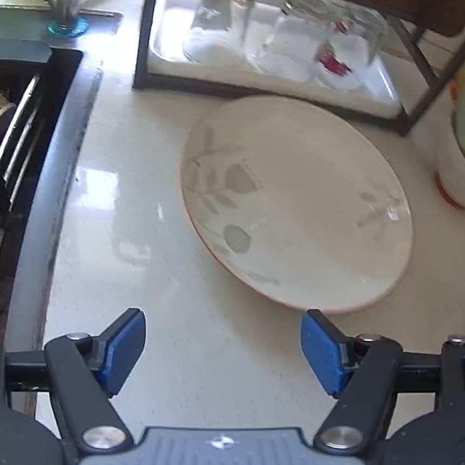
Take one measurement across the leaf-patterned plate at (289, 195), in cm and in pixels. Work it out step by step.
Physical size ≈ 18.4 cm
Opposite edges: (191, 129), (401, 276)
Apparent size = √((401 - 191)² + (276 - 129)²) = 256 px
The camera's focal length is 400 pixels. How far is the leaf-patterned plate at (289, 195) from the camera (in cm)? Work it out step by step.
Distance = focal length · physical size / apparent size = 400 · 18.4 / 256 = 28.7 cm
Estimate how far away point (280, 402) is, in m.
0.236
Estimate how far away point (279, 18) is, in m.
0.350
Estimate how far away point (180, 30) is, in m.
0.387
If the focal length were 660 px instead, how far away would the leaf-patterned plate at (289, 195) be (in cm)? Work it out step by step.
Distance = focal length · physical size / apparent size = 660 · 18.4 / 256 = 47.4 cm
